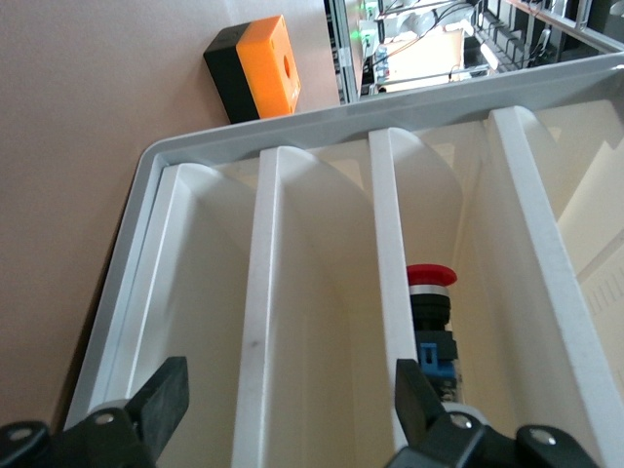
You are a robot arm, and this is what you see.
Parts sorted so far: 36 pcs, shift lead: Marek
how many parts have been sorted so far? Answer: 36 pcs
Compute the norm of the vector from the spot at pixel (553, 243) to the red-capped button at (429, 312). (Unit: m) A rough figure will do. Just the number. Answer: 0.07
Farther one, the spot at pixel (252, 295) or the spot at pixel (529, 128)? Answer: spot at pixel (529, 128)
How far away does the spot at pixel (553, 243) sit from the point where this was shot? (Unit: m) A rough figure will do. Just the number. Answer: 0.16
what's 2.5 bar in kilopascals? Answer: 2.5 bar is 250 kPa.
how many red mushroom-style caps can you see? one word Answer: One
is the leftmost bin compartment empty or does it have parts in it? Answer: Looks empty
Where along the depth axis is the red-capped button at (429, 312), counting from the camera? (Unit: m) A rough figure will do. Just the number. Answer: 0.21
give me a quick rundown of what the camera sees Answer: A light grey bin with tall dividers fills most of the view, and a red-capped push button with a black and blue body sits in one of its slots. An orange and black box with a round hole sits just beyond the bin's far edge. Black gripper parts show along the bottom, with metal framing and cables at the top right.
